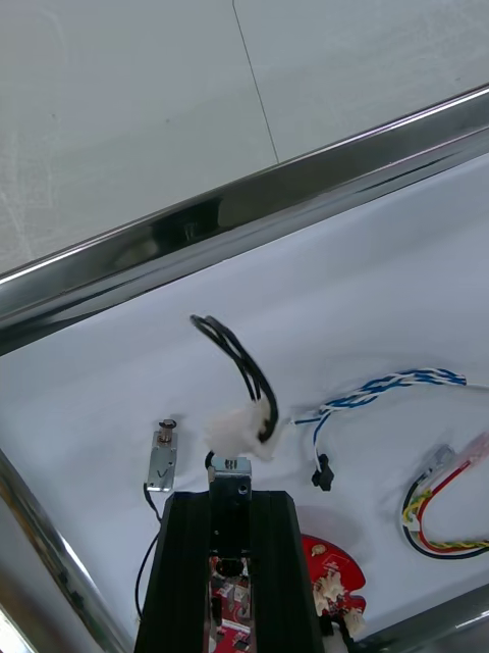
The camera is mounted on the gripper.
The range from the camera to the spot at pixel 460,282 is 15.9 cm.
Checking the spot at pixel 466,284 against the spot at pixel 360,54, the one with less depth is the spot at pixel 360,54.
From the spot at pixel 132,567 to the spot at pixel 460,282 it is 18.7 cm.
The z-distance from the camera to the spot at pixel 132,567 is 17.8 cm.
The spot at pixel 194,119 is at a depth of 13.5 cm.
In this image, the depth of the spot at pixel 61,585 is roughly 16.5 cm.
